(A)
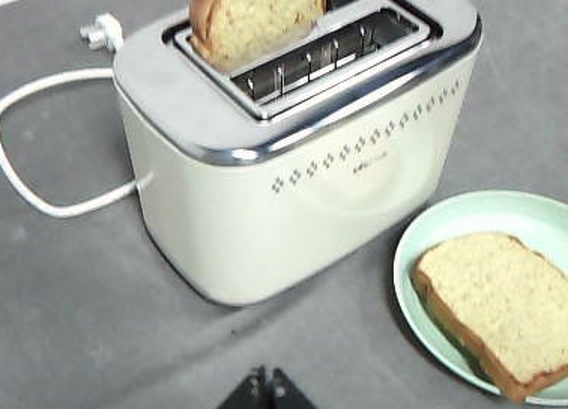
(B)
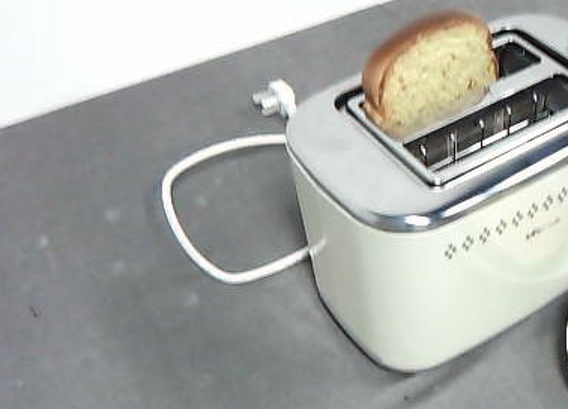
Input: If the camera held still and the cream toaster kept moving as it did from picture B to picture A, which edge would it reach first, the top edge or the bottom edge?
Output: the top edge
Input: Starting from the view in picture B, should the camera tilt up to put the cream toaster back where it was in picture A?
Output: no
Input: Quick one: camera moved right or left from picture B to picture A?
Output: right
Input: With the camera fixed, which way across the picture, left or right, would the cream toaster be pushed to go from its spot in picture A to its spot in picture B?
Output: right
